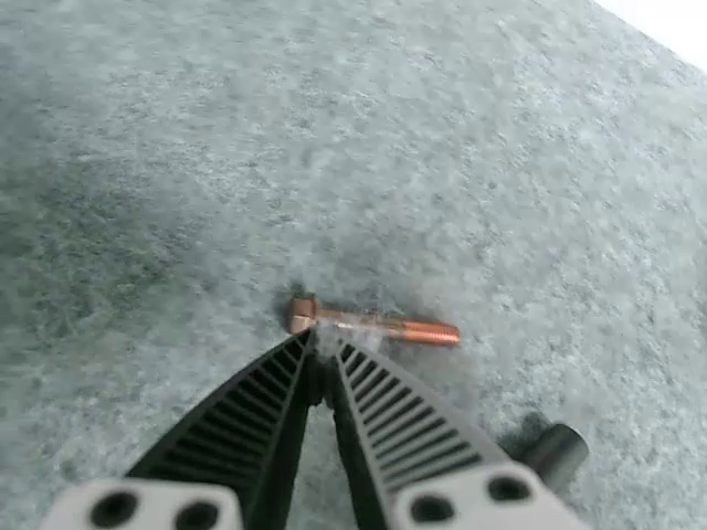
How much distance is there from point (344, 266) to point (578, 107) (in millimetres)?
184

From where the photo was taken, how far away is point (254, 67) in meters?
0.238

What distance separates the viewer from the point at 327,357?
0.118m

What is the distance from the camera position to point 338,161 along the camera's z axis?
23.3 centimetres

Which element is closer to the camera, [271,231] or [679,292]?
[271,231]

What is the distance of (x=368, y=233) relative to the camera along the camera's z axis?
0.223 m

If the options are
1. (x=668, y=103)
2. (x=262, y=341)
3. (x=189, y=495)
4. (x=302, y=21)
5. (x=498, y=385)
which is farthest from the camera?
(x=668, y=103)

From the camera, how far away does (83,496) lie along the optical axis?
70 millimetres

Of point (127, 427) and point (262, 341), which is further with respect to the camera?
point (262, 341)

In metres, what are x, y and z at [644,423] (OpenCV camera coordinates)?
(0.134, 0.072, 0.230)

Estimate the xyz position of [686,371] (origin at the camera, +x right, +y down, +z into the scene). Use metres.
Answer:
(0.166, 0.052, 0.248)

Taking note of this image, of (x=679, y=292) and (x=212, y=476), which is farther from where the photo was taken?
(x=679, y=292)

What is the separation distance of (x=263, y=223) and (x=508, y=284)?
0.385 ft

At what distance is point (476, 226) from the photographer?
24.2 cm

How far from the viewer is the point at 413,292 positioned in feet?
0.720

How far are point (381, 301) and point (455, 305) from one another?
0.116 ft

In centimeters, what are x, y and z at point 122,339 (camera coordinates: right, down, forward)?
(-8.3, 2.6, 17.9)

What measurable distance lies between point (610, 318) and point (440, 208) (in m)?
0.100

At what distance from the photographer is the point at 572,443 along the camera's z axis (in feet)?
0.658

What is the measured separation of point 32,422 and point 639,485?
0.241m

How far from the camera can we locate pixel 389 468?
0.267 feet

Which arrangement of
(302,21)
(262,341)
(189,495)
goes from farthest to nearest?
(302,21) → (262,341) → (189,495)

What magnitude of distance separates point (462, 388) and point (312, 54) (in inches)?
6.95
